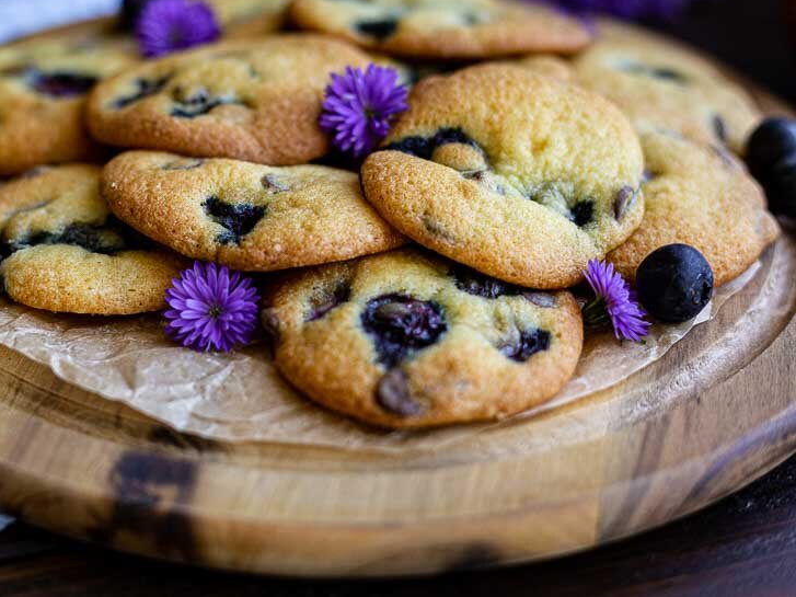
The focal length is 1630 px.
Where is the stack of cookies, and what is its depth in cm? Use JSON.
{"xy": [372, 227], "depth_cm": 37.2}
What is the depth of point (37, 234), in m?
0.395
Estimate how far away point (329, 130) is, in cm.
40.5
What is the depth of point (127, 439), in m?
0.352
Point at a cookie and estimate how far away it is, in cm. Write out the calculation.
Pixel: (422, 340)
Edges: (266, 326), (579, 351)
Apparent size = sqrt((579 - 266)^2 + (351 - 326)^2) = 314 px
True size: about 6.8 cm
Distance = focal length * true size / apparent size = 1630 * 6.8 / 314 = 35.3 cm
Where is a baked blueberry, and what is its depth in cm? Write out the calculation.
Pixel: (401, 325)
Edges: (367, 332), (445, 319)
Apparent size = sqrt((445 - 367)^2 + (332 - 319)^2) = 79 px
True size: about 1.7 cm
Distance = focal length * true size / apparent size = 1630 * 1.7 / 79 = 35.1 cm
